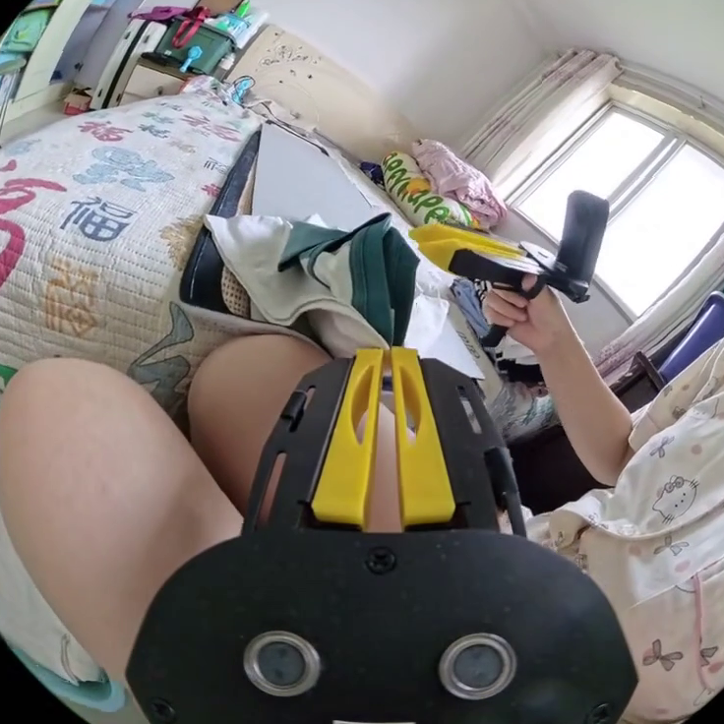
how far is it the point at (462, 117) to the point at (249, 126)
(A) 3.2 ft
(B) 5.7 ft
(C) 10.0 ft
C
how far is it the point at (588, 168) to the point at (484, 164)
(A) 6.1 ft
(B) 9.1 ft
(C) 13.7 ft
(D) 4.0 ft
D
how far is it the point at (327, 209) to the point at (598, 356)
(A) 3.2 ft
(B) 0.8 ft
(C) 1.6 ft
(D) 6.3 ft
D
